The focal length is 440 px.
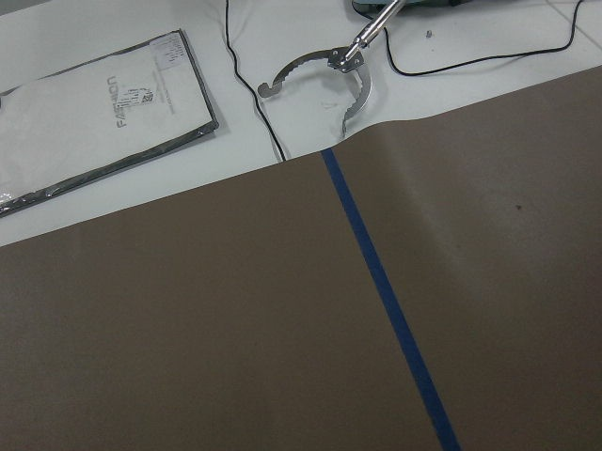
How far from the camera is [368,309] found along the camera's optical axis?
0.31 metres

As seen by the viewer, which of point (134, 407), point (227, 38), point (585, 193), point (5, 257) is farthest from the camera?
point (227, 38)

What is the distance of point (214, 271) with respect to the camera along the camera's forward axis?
0.34 metres

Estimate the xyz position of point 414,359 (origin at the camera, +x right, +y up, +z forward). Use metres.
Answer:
(0.074, -0.086, 0.285)

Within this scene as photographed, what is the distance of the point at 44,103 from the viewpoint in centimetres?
66.5

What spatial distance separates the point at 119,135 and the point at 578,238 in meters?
0.55

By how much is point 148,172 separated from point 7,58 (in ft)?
1.43

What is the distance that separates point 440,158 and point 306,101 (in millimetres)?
270

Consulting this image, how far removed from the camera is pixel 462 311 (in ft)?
0.98

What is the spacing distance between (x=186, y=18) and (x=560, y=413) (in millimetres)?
762

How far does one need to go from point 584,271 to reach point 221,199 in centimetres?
28.3

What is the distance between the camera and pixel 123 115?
62.4 centimetres

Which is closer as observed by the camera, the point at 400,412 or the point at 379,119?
the point at 400,412

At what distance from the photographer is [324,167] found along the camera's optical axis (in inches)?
15.18

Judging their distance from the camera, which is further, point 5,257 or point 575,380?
point 5,257

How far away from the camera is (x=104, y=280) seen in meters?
0.35

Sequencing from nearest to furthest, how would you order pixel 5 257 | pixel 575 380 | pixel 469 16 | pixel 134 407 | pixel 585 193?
pixel 575 380, pixel 134 407, pixel 585 193, pixel 5 257, pixel 469 16

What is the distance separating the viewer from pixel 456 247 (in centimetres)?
32.5

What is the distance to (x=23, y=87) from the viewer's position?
0.70 meters

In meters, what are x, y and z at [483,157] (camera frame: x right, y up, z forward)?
(0.153, 0.059, 0.366)

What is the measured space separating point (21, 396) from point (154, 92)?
460 millimetres

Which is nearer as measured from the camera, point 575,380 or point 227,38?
point 575,380

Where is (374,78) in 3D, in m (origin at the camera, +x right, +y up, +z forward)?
(0.100, 0.204, 0.597)
